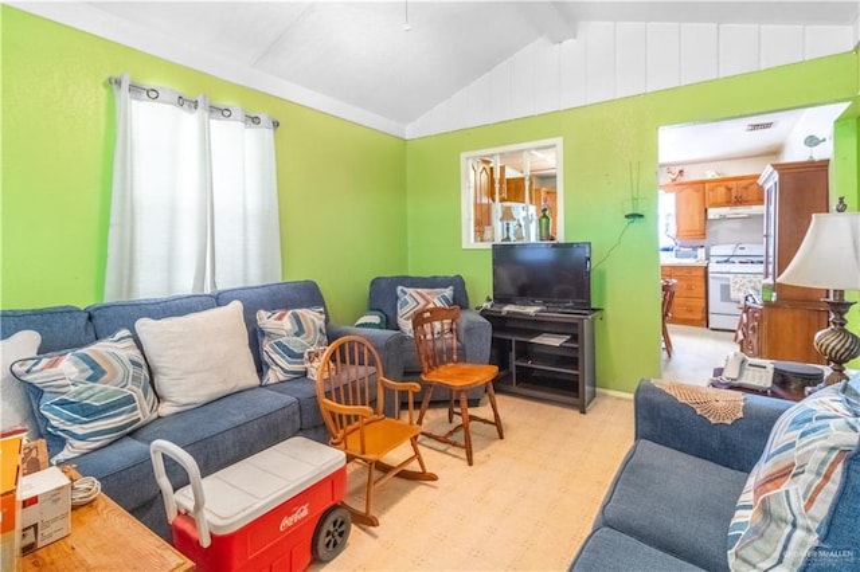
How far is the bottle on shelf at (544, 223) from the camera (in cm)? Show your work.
Opposite edges: (544, 205), (544, 241)
True size ~ 32.2 cm
Size in pixels = 241 - 205 = 36 px
Focal length ~ 420 px
Depth = focal length * true size / size in pixels = 420 * 32.2 / 36 = 375.7 cm
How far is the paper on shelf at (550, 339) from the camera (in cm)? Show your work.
Opposite edges: (532, 338), (567, 341)
True size ~ 27.9 cm
Size in pixels = sqrt((567 - 532)**2 + (341 - 338)**2) = 35 px
Depth = focal length * true size / size in pixels = 420 * 27.9 / 35 = 334.8 cm
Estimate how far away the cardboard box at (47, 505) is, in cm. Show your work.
Opposite edges: (42, 469), (45, 546)
True size ~ 18.0 cm
Size in pixels = sqrt((45 - 42)**2 + (546 - 469)**2) = 77 px
Depth = focal length * true size / size in pixels = 420 * 18.0 / 77 = 98.2 cm
